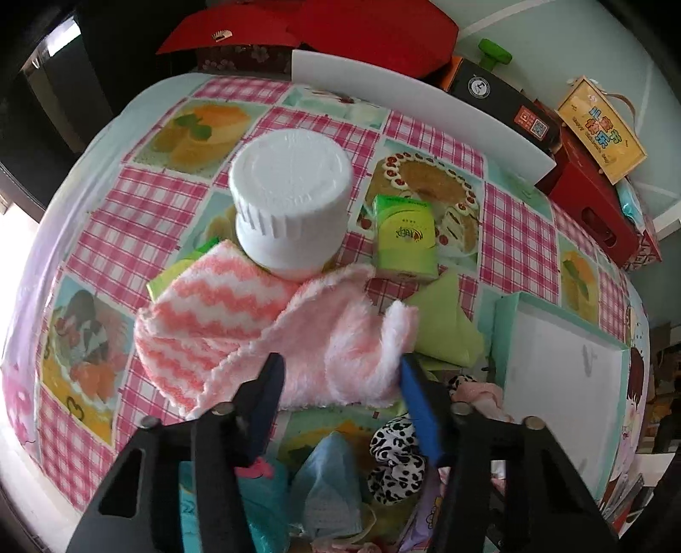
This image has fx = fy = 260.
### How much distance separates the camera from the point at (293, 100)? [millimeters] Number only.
235

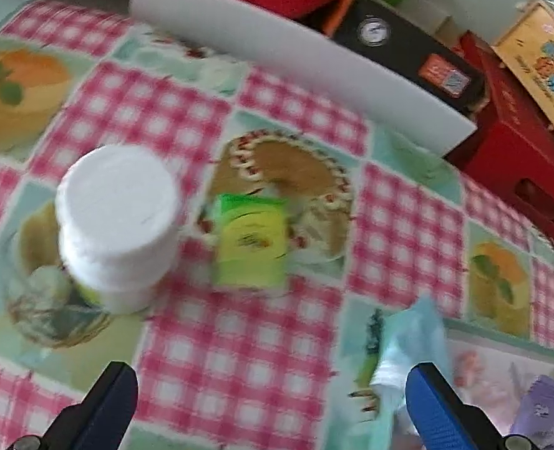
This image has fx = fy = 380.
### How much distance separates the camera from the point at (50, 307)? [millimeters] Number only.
201

